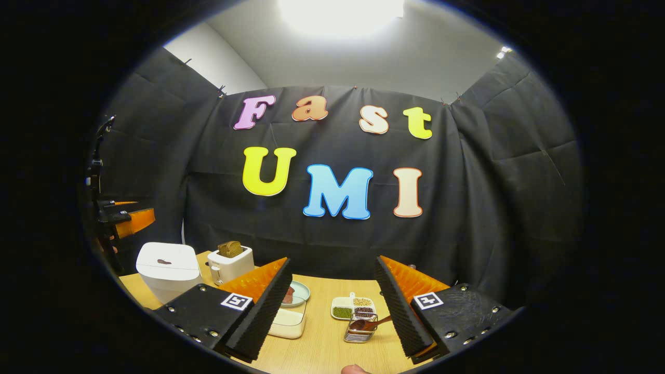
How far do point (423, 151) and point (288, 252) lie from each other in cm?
110.8

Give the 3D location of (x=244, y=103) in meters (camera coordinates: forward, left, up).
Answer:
(1.065, 0.736, 0.825)

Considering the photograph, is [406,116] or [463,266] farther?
[406,116]

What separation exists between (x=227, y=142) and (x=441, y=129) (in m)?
1.55

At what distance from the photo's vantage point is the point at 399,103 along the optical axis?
103.1cm

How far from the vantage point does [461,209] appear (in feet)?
2.41

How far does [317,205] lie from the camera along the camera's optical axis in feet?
3.08

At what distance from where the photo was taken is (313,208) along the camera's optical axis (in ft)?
3.08

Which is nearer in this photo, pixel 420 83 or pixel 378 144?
pixel 378 144

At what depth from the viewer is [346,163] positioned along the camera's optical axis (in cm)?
97.0

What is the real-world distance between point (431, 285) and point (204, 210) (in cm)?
127.6

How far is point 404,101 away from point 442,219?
3.304 ft

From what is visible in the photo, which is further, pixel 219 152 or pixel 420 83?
pixel 420 83

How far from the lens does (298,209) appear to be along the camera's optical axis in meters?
0.94

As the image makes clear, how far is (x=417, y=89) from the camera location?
2097 millimetres

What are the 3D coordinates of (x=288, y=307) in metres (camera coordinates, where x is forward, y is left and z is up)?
(0.447, 0.165, -0.488)

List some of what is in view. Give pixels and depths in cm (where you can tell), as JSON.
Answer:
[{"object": "divided grain tray", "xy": [354, 307], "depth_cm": 47.6}, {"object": "chopstick holder", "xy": [359, 335]}, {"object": "plate", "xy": [299, 292], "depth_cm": 57.4}, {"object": "toaster", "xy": [230, 262], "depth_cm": 48.9}, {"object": "table", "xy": [322, 353]}]

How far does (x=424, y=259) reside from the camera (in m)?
0.81
